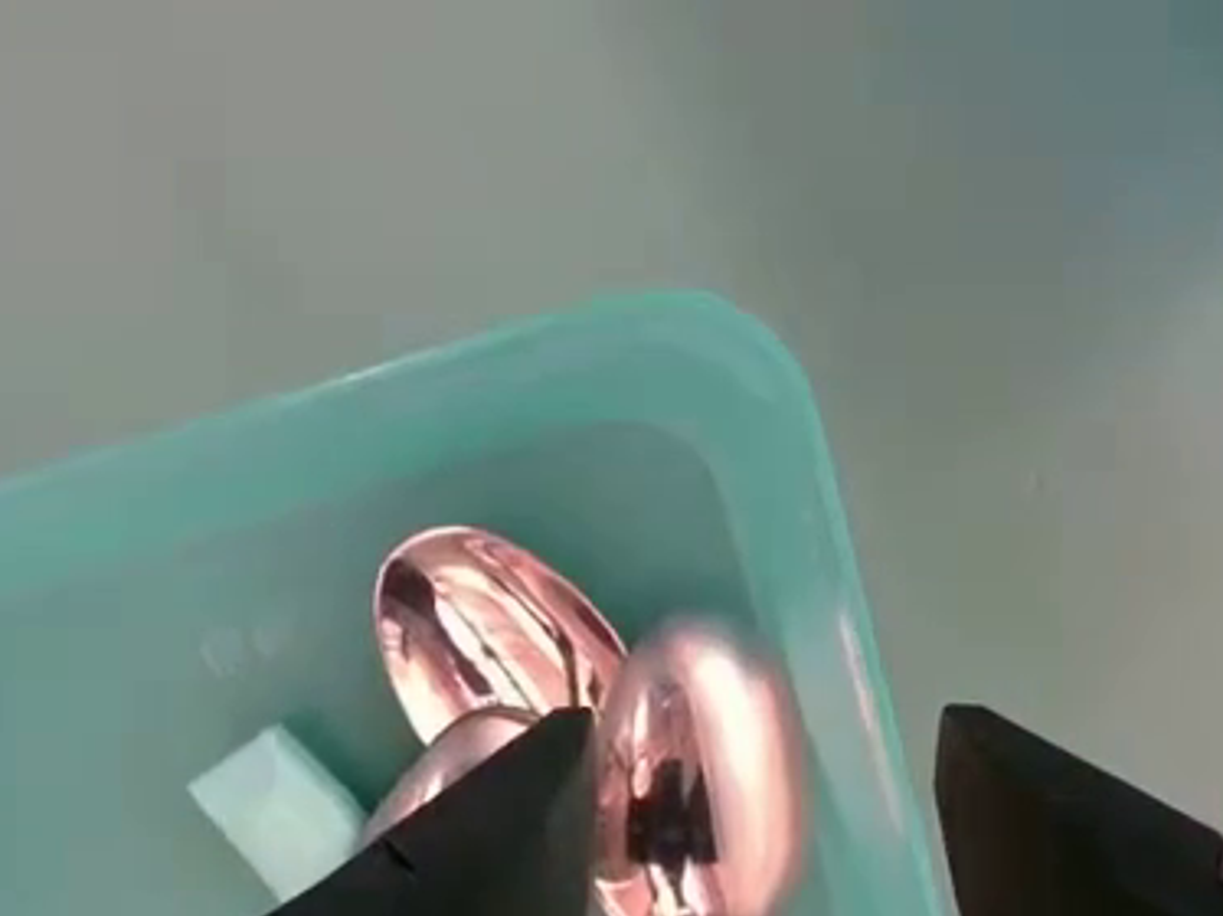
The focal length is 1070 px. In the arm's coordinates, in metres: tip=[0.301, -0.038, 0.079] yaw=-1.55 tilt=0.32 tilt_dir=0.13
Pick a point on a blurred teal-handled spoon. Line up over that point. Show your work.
Blurred teal-handled spoon: at (694, 803)
Spot straight below the gripper: (771, 673)
Error right in the picture: about -0.013 m
Error up in the picture: about -0.021 m
Picture right, in the arm's axes = (cos(yaw), sin(yaw)) = (cos(-1.55), sin(-1.55)) = (0.021, -1.000)
Picture up, in the arm's axes = (-sin(yaw), cos(yaw)) = (1.000, 0.021)
Move = error right * picture right + error up * picture up = -0.013 * (0.021, -1.000) + (-0.021) * (1.000, 0.021) = (-0.021, 0.013) m
New position = tip + move = (0.301, -0.038) + (-0.021, 0.013) = (0.280, -0.025) m
Length of the move = sqrt((-0.021)^2 + 0.013^2) = 0.025 m
Lined up before moving (within 0.02 m)? 0.025 >= 0.02, so no
